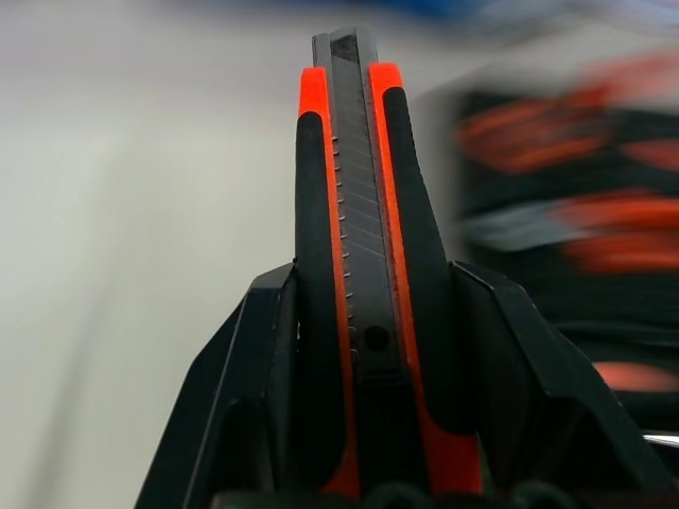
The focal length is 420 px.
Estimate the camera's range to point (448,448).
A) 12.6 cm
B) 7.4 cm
B
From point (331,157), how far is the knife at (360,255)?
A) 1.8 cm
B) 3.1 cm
B
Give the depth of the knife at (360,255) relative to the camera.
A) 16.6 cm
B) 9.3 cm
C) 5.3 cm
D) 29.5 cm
B
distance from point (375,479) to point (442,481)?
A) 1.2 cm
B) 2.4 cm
A
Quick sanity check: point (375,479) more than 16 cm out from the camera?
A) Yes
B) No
B
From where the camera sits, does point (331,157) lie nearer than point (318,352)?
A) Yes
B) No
B
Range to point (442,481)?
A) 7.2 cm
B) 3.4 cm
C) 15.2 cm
A
